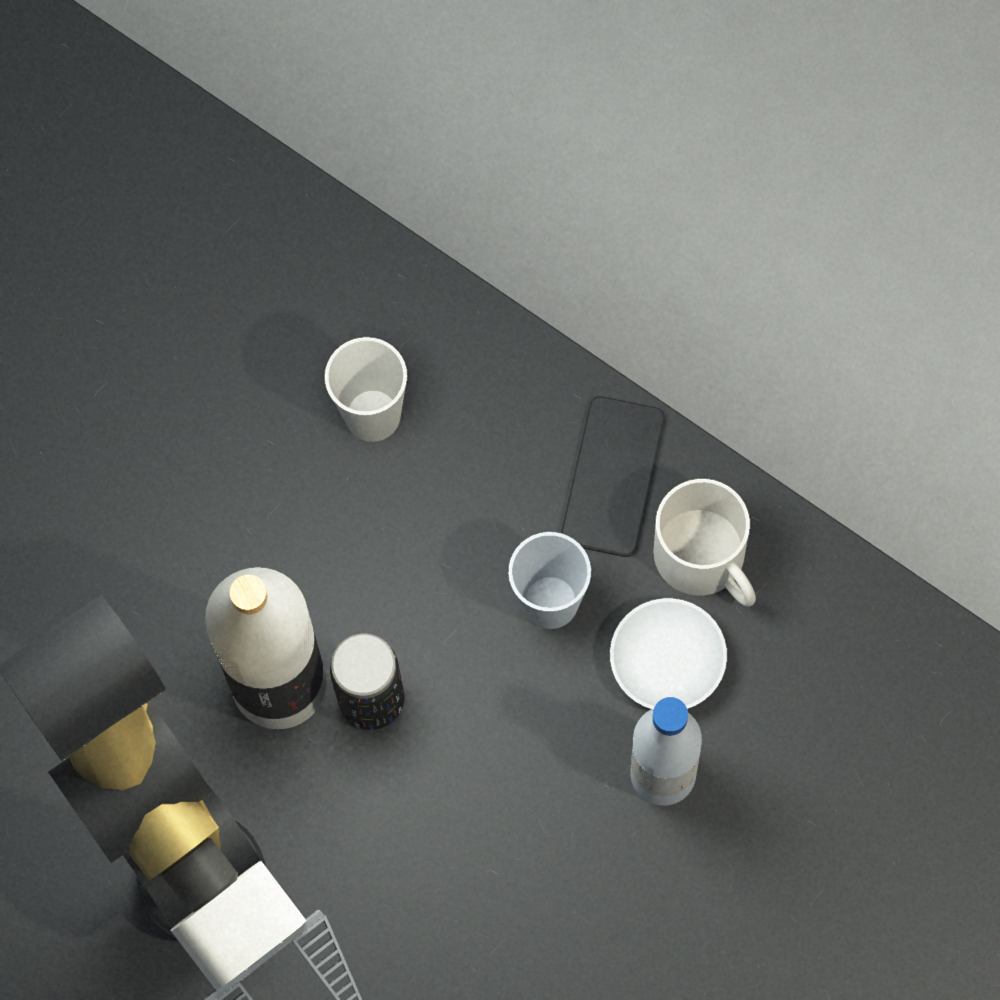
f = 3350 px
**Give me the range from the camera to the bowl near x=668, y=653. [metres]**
Approx. 3.09 m

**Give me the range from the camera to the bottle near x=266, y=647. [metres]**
Approx. 2.84 m

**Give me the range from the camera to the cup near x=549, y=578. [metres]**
Approx. 3.11 m

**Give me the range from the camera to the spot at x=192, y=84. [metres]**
Approx. 3.27 m

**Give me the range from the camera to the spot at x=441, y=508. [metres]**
Approx. 3.14 m

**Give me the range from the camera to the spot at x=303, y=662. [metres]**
Approx. 2.92 m

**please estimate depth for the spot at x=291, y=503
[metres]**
Approx. 3.14 m

